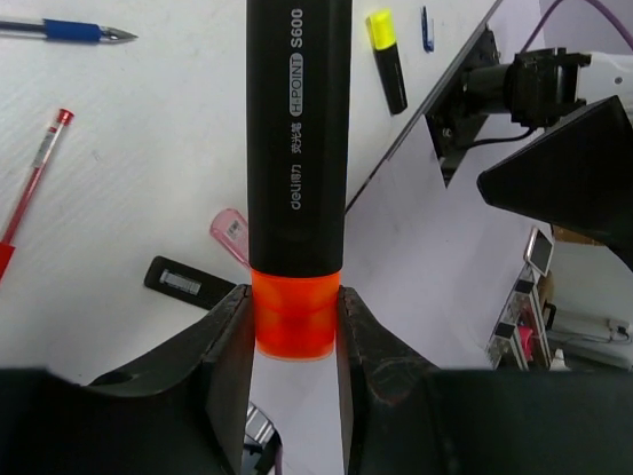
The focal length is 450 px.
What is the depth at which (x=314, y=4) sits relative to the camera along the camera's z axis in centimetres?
10.0

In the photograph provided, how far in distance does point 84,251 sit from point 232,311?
0.698 ft

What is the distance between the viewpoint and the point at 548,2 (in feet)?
2.446

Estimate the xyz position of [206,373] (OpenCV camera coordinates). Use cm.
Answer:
(-1.9, 2.4, 7.7)

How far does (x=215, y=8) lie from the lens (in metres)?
0.328

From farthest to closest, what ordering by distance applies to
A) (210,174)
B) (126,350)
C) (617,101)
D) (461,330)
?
(461,330) > (210,174) > (126,350) > (617,101)

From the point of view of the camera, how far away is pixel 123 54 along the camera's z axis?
0.285 meters

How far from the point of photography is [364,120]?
18.56 inches

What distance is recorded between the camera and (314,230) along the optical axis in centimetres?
12.2

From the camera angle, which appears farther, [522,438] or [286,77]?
[286,77]

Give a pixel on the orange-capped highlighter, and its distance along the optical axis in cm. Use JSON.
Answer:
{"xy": [298, 139], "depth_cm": 11.2}

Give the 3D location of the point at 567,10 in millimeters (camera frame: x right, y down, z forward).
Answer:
(412, -372, 741)

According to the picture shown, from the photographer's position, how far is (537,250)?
3.094 ft

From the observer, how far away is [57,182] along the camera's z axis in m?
0.268

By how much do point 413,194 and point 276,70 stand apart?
18.68 inches

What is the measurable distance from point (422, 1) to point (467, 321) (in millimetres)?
492

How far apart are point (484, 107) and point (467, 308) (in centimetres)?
33.1

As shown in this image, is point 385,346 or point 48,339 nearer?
point 385,346
